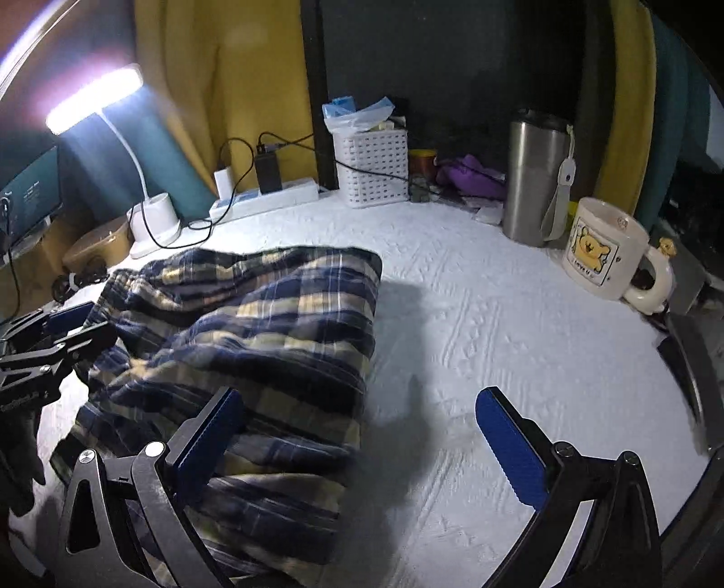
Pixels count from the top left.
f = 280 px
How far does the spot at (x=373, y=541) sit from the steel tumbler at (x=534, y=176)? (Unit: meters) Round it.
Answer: roughly 0.35 meters
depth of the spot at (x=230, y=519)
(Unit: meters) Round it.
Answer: roughly 0.09 meters
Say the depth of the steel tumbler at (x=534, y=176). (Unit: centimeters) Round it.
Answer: roughly 24 centimeters
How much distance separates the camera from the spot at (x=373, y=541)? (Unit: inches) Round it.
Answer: roughly 4 inches
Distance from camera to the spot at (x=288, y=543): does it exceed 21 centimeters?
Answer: no
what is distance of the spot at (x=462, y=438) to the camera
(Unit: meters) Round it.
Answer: roughly 0.15 meters
